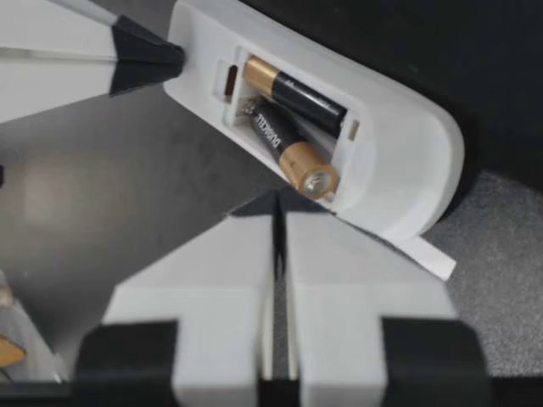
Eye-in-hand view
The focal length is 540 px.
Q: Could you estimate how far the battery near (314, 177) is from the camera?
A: That's 171 millimeters.
